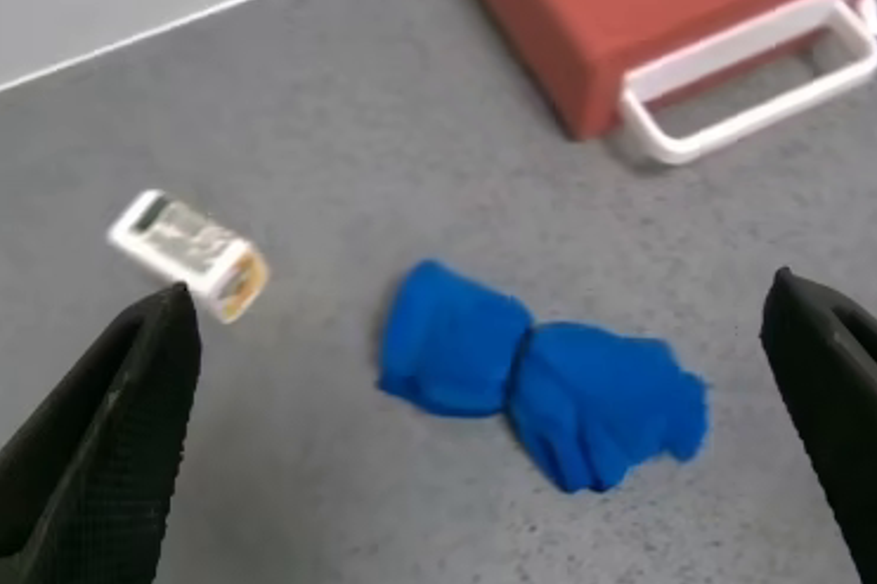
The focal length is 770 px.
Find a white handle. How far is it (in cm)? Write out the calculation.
Location: (821, 10)
Opposite edges: (631, 129), (864, 25)
Apparent size = √((864 - 631)² + (129 - 25)²) = 255 px
True size ≈ 15.4 cm
Distance = focal length · true size / apparent size = 770 · 15.4 / 255 = 46.5 cm
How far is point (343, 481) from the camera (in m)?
0.411
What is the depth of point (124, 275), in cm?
47.0
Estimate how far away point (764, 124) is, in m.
0.433
